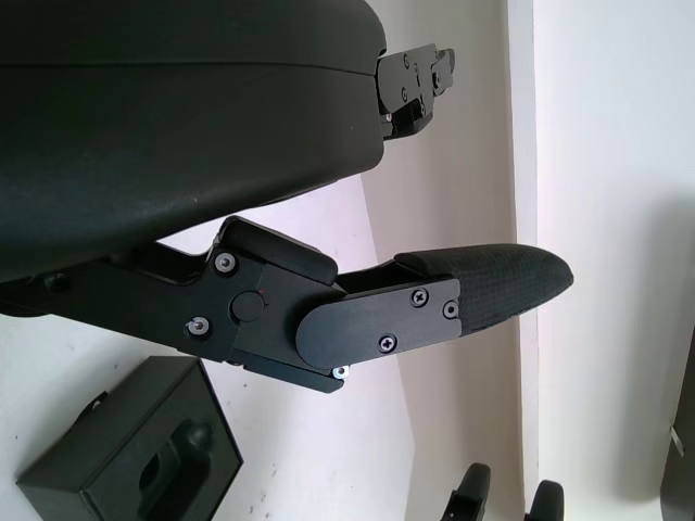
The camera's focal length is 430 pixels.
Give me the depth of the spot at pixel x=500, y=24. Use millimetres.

542

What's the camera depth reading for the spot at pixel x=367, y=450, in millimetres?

619

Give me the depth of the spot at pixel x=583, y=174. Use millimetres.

604

